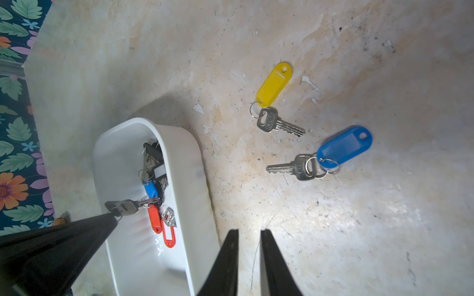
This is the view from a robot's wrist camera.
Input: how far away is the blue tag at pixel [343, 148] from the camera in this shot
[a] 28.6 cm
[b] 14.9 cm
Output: [b]
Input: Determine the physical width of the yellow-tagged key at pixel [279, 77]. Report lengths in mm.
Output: 20 mm.
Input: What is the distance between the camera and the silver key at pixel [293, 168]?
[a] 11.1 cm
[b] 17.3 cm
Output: [b]
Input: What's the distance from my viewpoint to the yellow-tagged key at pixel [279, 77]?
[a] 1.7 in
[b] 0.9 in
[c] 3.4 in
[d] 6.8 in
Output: [d]
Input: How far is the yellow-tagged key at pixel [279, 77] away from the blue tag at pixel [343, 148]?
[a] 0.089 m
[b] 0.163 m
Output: [a]
